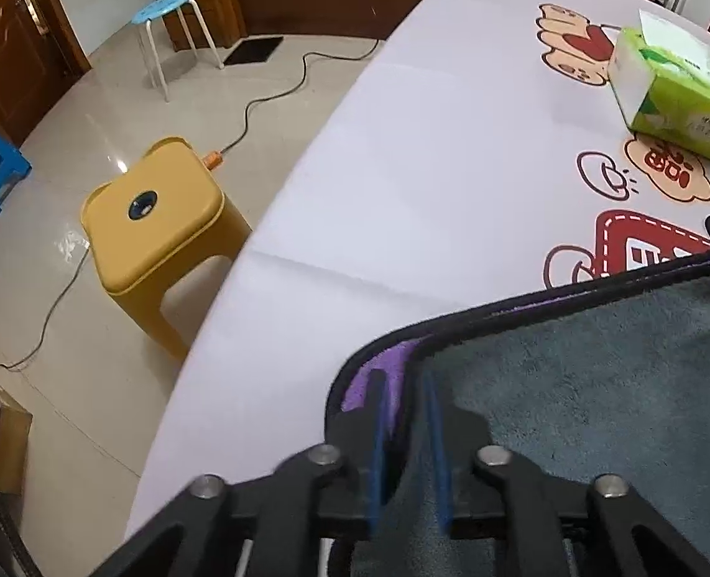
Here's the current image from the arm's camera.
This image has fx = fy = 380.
- Find the depth of the surface at x=530, y=422. Answer in a sentence.
- The surface at x=530, y=422 lies at roughly 14.4cm from the camera.
- Which is further off, the surface at x=248, y=146 or the surface at x=174, y=444? Answer in a sentence.
- In this photo, of the surface at x=248, y=146 and the surface at x=174, y=444, the more distant one is the surface at x=248, y=146.
- What margin of depth does the surface at x=117, y=128 have over the surface at x=131, y=446? Answer in a sentence.
- The additional distance from the camera to the surface at x=117, y=128, beyond the surface at x=131, y=446, is 66.2cm.
- What's the depth of the surface at x=260, y=352 in this frame? Answer in a sentence.
- The distance from the camera to the surface at x=260, y=352 is 18.4cm.
